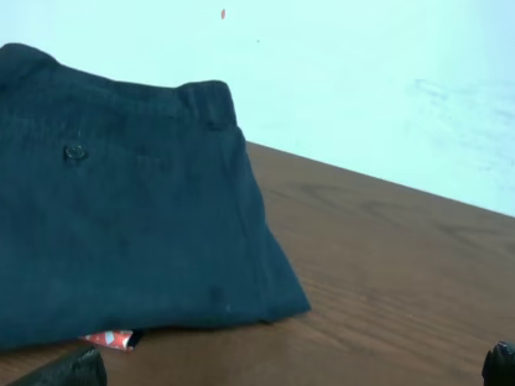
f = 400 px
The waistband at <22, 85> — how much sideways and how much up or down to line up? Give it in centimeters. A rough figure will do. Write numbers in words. Left twenty-one centimetres and up three centimetres
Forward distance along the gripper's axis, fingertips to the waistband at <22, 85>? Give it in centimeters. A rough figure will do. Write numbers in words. Twenty-five centimetres
